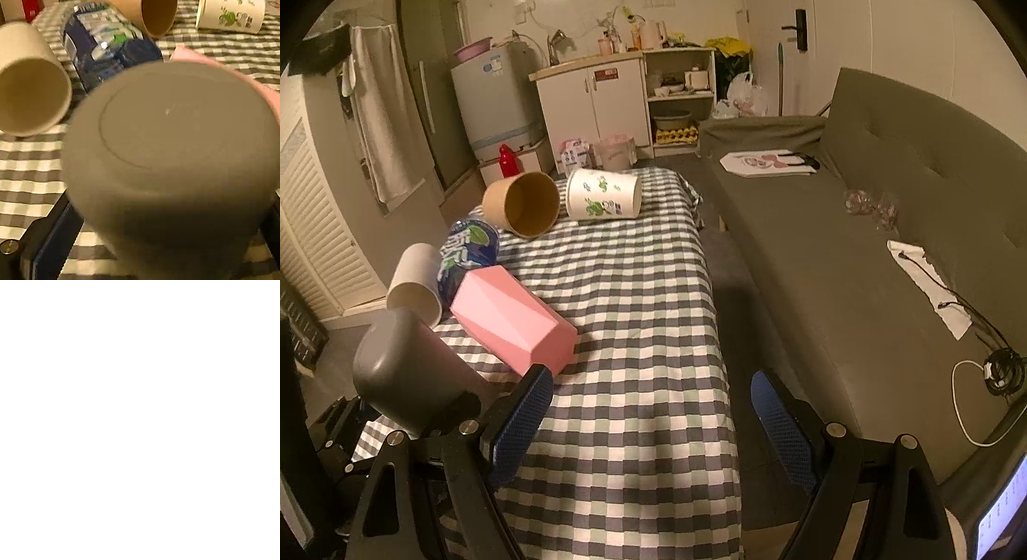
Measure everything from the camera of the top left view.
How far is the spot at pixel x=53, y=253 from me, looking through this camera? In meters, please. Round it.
The spot at pixel x=53, y=253 sits about 0.08 meters away.
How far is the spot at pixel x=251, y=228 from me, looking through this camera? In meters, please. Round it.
The spot at pixel x=251, y=228 sits about 0.07 meters away.
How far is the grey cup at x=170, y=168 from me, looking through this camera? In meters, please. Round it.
The grey cup at x=170, y=168 sits about 0.07 meters away.
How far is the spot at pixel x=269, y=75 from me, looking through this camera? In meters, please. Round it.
The spot at pixel x=269, y=75 sits about 0.25 meters away.
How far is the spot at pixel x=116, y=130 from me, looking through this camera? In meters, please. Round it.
The spot at pixel x=116, y=130 sits about 0.08 meters away.
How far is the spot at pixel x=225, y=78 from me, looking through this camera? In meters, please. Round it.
The spot at pixel x=225, y=78 sits about 0.09 meters away.
